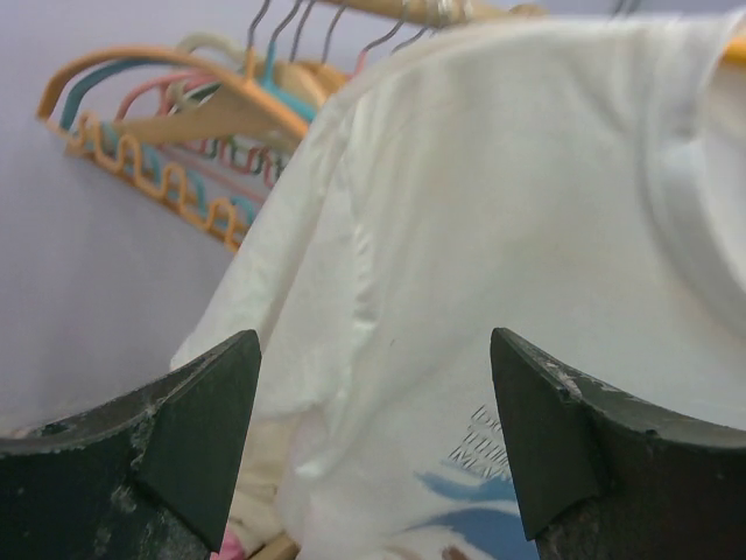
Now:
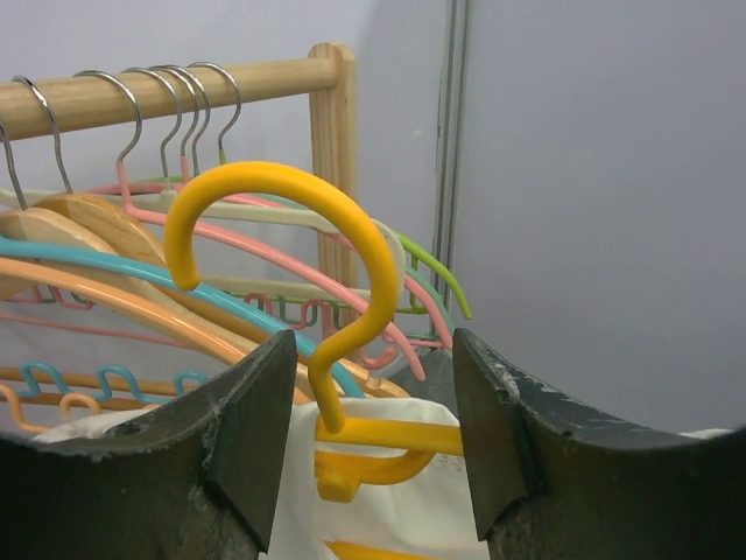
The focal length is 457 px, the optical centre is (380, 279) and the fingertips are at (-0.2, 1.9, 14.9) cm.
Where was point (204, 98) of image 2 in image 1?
[445, 18]
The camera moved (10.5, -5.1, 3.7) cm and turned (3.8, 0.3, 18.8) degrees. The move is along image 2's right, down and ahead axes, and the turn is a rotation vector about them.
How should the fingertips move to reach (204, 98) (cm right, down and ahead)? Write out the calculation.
Match in image 1: (445, 18)
Lens distortion: small
With the camera's turn undone = (445, 18) rotated by (-3.8, -0.3, -18.8) degrees = (361, 50)
Shift in x = 361 - 204 = 157 px
Pixels from centre = 361 - 380 = -19 px
Depth = (focal length × move right - pixels from centre × move ahead) / shift = (457 × 10.5 - (-19) × 3.7) / 157 = (4798.5 - (-70.3)) / 157 = 4868.8 / 157 = 31.0 cm
Right of the camera ≈ -12.1 cm
Down from the camera ≈ -12.4 cm
Offset = (right, down, depth) - fingertips = (-12.1, -12.4, 31.0) - (-0.2, 1.9, 14.9) = (-11.9, -14.3, 16.1) cm
Is that point where the fingertips would close? no
